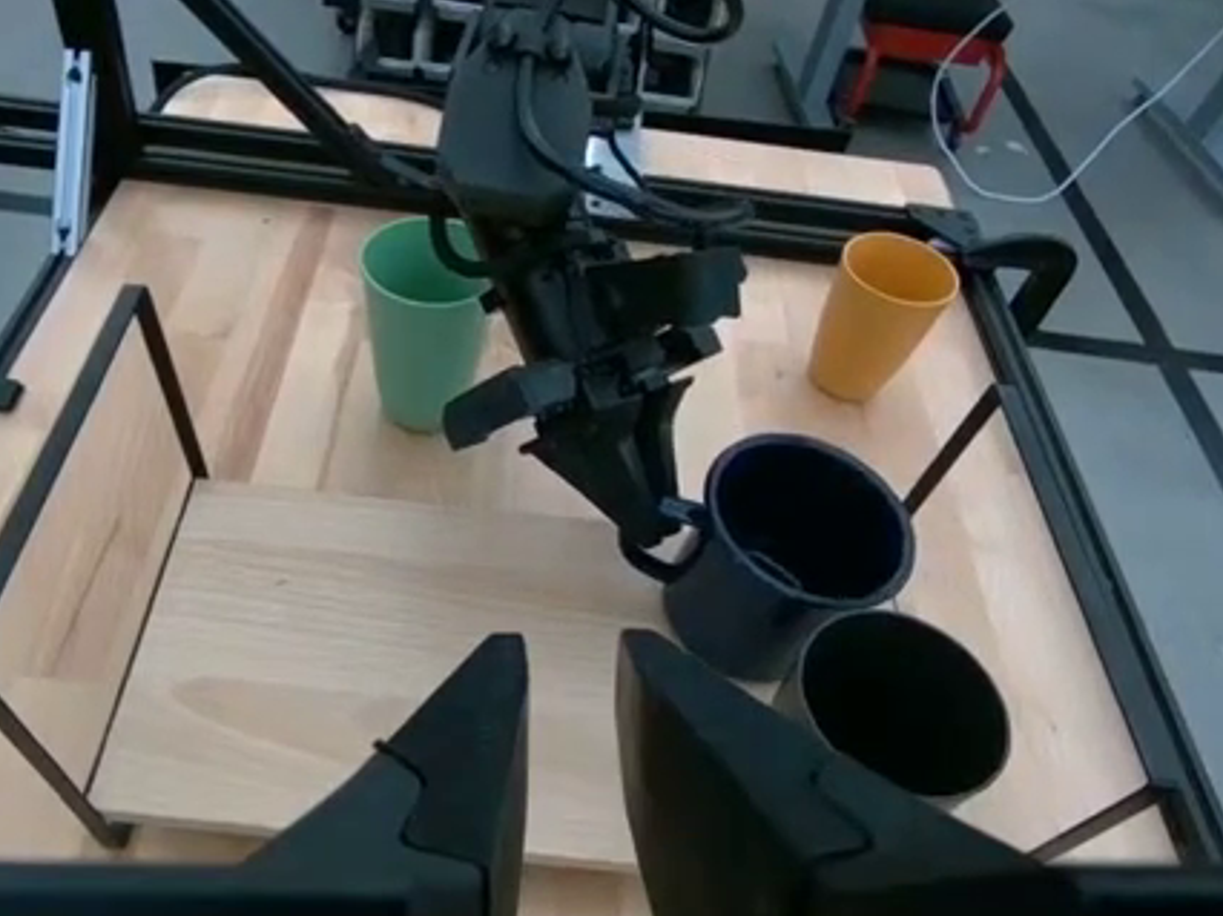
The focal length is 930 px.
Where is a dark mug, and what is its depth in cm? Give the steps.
Position in the image: (796, 552)
Edges: (669, 619), (877, 476)
Apparent span = sqrt((877 - 669)^2 + (619 - 476)^2) = 252 px
Actual span ≈ 12.3 cm
Distance = focal length * actual span / apparent span = 930 * 12.3 / 252 = 45.4 cm
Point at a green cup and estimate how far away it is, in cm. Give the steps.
Position in the image: (426, 320)
Edges: (417, 220), (442, 429)
Apparent span = sqrt((442 - 417)^2 + (429 - 220)^2) = 210 px
Actual span ≈ 13.3 cm
Distance = focal length * actual span / apparent span = 930 * 13.3 / 210 = 58.9 cm
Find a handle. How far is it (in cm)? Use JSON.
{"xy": [687, 509], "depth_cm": 44.4}
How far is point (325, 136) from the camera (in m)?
0.742
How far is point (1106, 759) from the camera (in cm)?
51.7
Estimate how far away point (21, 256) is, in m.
2.017
